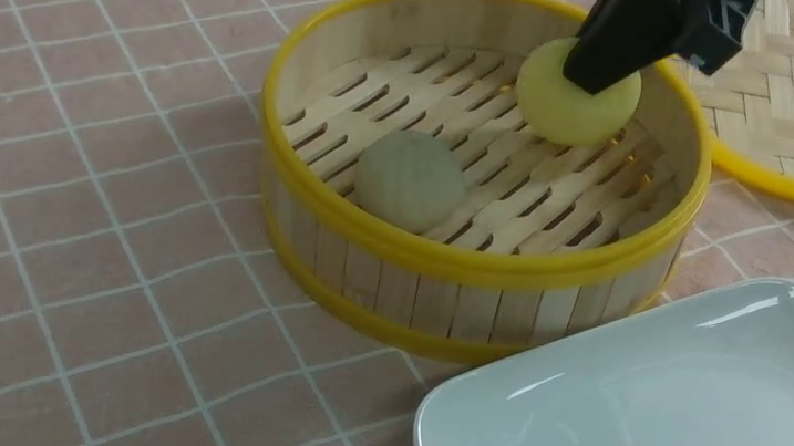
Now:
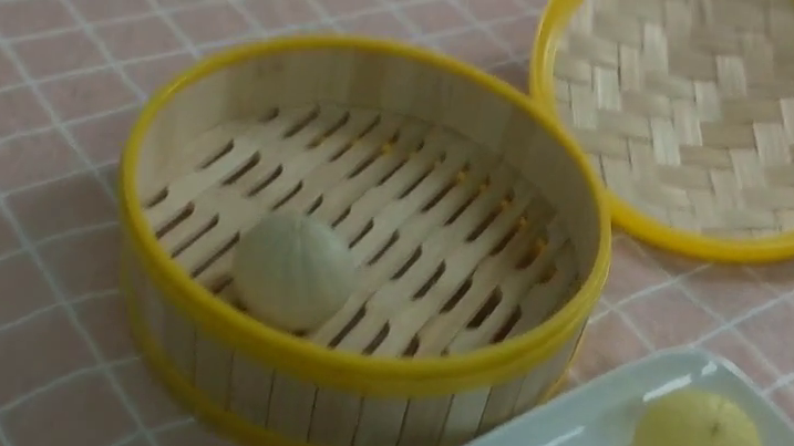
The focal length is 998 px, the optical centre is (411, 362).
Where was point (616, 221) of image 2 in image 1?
[724, 165]
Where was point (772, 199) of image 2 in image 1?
out of view
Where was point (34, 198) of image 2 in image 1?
[193, 115]
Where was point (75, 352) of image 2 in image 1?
[217, 241]
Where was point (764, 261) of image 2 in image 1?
out of view
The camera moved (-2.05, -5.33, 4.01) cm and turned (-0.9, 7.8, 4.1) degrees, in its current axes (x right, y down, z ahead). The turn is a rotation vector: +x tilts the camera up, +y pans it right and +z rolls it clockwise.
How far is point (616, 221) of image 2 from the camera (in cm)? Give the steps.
Match in image 1: (724, 165)
Lens distortion: small
Corrected for the turn = (724, 165) rotated by (0.9, -7.8, -4.1) degrees = (566, 139)
Shift in y = 139 − 221 = -82 px
Pixels from centre = 139 − 362 = -223 px
Depth = (focal length × move down − pixels from centre × move ahead) ÷ shift = (998 × (-5.33) − (-223) × 4.01) ÷ (-82) = (-5319.34 − (-894.23)) ÷ (-82) = -4425.11 ÷ (-82) = 54.0 cm
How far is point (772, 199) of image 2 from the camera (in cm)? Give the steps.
Match in image 1: out of view, so can't triangulate
Depth ≈ 56.9 cm
